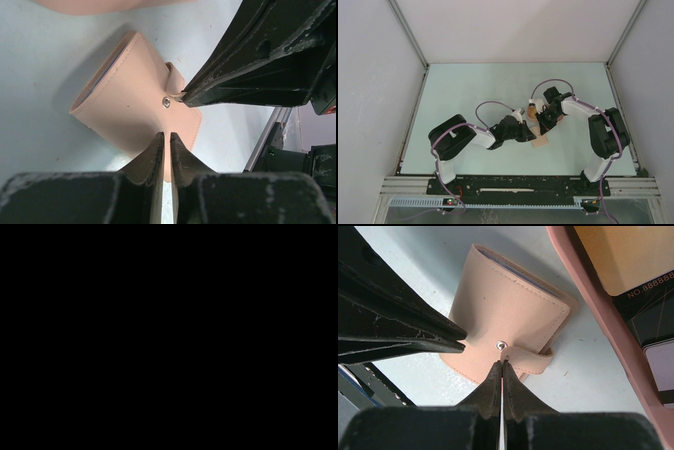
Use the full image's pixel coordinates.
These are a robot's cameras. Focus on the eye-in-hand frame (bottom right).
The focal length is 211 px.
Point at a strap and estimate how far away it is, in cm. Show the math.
Pixel: (530, 359)
Opposite edges: (500, 359), (551, 361)
Apparent span = sqrt((551 - 500)**2 + (361 - 359)**2) = 51 px
Actual span ~ 3.7 cm
Depth = focal length * actual span / apparent span = 211 * 3.7 / 51 = 15.3 cm
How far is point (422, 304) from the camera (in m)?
0.118
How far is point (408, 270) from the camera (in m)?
0.171
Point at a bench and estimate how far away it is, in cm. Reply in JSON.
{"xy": [418, 255], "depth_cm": 16.1}
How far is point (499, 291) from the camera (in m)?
0.133
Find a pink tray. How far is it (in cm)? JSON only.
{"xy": [606, 323], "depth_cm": 9.4}
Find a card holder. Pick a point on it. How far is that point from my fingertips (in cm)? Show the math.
Where the fingertips would meet: at (502, 366), depth ~ 14.9 cm
Card holder: at (510, 308), depth ~ 13.5 cm
Forward = object depth - fingertip depth = 13.5 - 14.9 = -1.4 cm
Right of the fingertips ~ 0.6 cm
Down from the fingertips ~ -3.9 cm
Straight-line distance = sqrt(forward**2 + right**2 + down**2) = sqrt((-1.4)**2 + 0.6**2 + (-3.9)**2) = 4.2 cm
